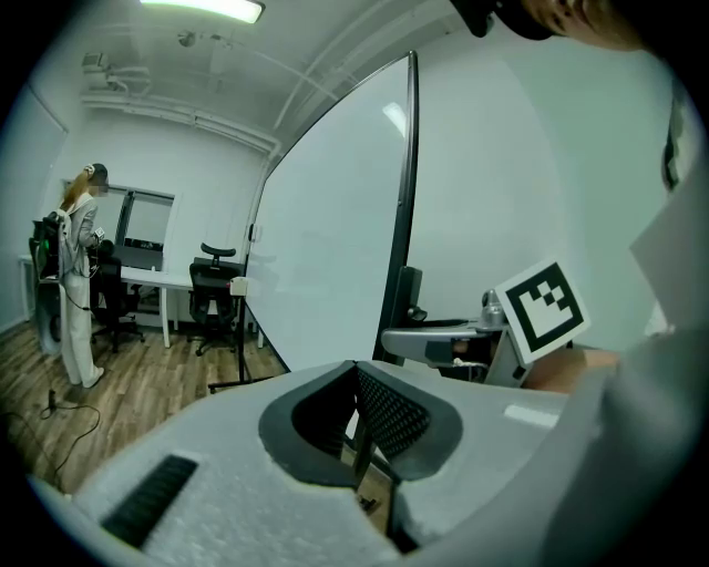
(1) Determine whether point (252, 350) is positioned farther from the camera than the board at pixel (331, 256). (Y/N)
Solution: Y
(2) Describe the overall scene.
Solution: This is a wide, fisheye view of a white-walled room with a wood-look floor and pipes along the ceiling. A large whiteboard stands in the middle, with a person, desk and office chairs off to the left. Gripper jaws fill the foreground, and a device with a black and white square marker is on the right.
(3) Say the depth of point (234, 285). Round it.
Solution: about 91 cm
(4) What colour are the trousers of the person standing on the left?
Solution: White or off-white
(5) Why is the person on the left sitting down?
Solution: The person on the left isn't sitting; they are standing up.
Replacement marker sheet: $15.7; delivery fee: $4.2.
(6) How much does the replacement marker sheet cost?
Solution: $15.7
